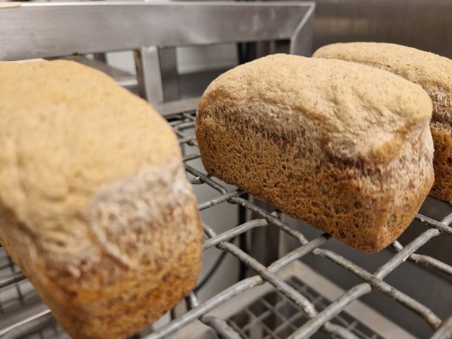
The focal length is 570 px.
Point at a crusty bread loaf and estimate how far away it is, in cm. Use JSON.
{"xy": [323, 143], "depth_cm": 38.0}
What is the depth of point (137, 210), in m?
0.306
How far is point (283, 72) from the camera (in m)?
0.404
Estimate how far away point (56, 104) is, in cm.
31.4
